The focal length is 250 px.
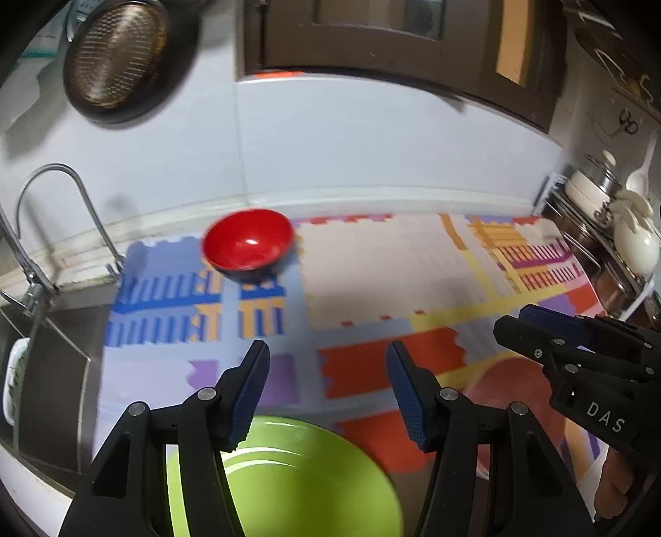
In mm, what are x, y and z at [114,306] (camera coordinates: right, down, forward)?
(-306, 37, 268)

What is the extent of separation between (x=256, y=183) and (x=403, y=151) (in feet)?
0.78

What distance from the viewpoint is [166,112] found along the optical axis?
232mm

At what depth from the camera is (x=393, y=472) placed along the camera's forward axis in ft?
0.59

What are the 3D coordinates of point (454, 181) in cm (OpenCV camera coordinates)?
(24.5, -19.1, 42.0)

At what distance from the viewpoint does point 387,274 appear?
0.35m

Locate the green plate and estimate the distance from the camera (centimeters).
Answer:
(289, 479), 17.0 centimeters

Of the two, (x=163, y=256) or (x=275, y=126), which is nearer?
(x=275, y=126)

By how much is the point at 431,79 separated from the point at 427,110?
58 mm

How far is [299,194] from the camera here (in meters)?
0.39

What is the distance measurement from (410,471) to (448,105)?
19.23 inches

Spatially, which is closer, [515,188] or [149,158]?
[149,158]

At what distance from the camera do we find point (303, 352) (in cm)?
26.4

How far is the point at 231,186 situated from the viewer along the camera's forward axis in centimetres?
34.9

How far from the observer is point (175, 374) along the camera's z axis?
0.23 meters

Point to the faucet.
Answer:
(87, 200)

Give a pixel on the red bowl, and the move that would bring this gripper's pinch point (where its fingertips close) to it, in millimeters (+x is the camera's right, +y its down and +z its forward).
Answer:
[248,242], offset (-110, -88, 209)

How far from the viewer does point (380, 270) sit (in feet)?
1.15

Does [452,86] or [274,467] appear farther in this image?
[452,86]

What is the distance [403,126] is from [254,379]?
1.281ft
